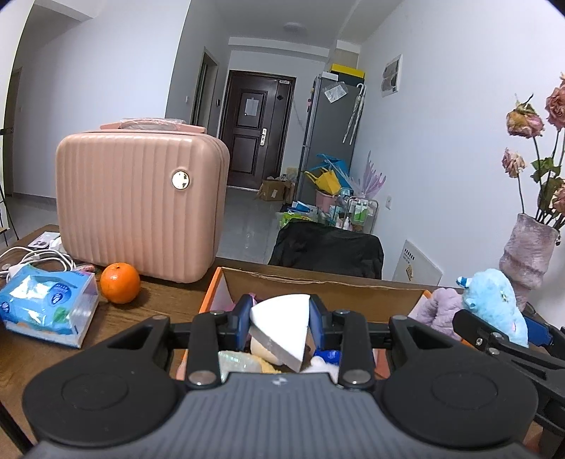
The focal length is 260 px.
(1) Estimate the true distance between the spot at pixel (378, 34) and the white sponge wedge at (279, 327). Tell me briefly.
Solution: About 309.8 cm.
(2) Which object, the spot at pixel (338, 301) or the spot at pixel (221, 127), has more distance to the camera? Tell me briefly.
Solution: The spot at pixel (221, 127) is deeper.
